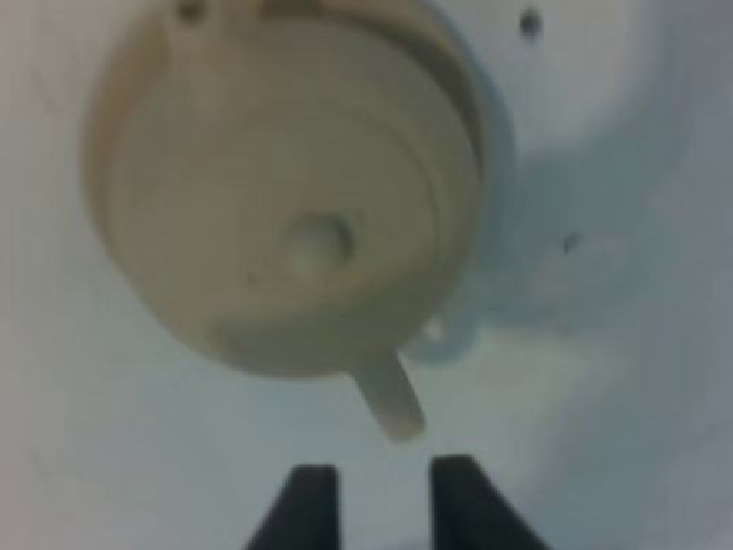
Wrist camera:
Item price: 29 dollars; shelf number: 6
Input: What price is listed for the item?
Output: 29 dollars
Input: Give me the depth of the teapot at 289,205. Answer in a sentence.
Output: From the lens, the teapot at 289,205 is about 18.3 cm away.
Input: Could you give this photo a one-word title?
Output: Overhead
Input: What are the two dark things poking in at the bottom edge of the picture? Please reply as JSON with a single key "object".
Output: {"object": "gripper fingers"}
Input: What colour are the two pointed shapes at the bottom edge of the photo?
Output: They are black or very dark grey.
